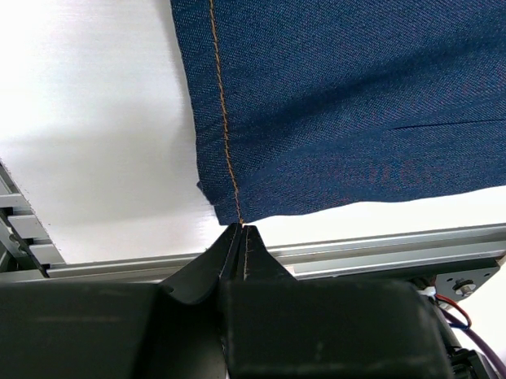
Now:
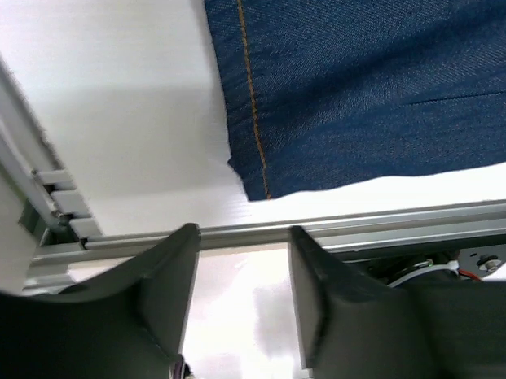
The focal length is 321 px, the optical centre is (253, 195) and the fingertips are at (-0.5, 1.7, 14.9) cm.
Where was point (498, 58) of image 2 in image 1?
[475, 89]
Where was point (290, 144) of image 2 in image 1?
[264, 167]
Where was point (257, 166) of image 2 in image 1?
[228, 190]
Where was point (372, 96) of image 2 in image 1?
[351, 120]
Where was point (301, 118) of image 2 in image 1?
[275, 140]
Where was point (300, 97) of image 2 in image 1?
[274, 118]
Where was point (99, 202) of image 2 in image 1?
[61, 229]
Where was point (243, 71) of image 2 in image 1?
[214, 89]
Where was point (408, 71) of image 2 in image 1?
[387, 97]
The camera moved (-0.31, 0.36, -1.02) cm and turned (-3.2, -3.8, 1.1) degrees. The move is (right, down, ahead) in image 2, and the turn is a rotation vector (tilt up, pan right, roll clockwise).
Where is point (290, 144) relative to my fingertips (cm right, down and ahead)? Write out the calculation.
Same point in image 1: (264, 167)
Lens distortion: small
With the camera's turn undone = (264, 167) rotated by (3.2, 3.8, -1.1) degrees = (285, 148)
Disparity in x = 285 − 290 = -5 px, too small to triangulate
Depth by eye ≈ 16.5 cm
Right of the camera = (x − centre x) × depth / focal length = (290 − 253) × 16.5 / 321 = 1.9 cm
Down from the camera = (y − centre y) × depth / focal length = (144 − 195) × 16.5 / 321 = -2.6 cm
Offset = (right, down, depth) − fingertips = (1.9, -2.6, 16.5) − (-0.5, 1.7, 14.9) = (2.4, -4.3, 1.6) cm
Would closing now pinch that exact spot? no
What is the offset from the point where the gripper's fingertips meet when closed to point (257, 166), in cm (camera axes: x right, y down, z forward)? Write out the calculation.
Same point in image 1: (228, 190)
Lens distortion: small
With the camera's turn undone = (228, 190) rotated by (3.2, 3.8, -1.1) degrees = (249, 172)
Disparity in x = 249 − 257 = -8 px, too small to triangulate
Depth by eye ≈ 17.6 cm
Right of the camera = (x − centre x) × depth / focal length = (257 − 253) × 17.6 / 321 = 0.2 cm
Down from the camera = (y − centre y) × depth / focal length = (166 − 195) × 17.6 / 321 = -1.6 cm
Offset = (right, down, depth) − fingertips = (0.2, -1.6, 17.6) − (-0.5, 1.7, 14.9) = (0.7, -3.3, 2.7) cm
Would closing now pinch that exact spot? no
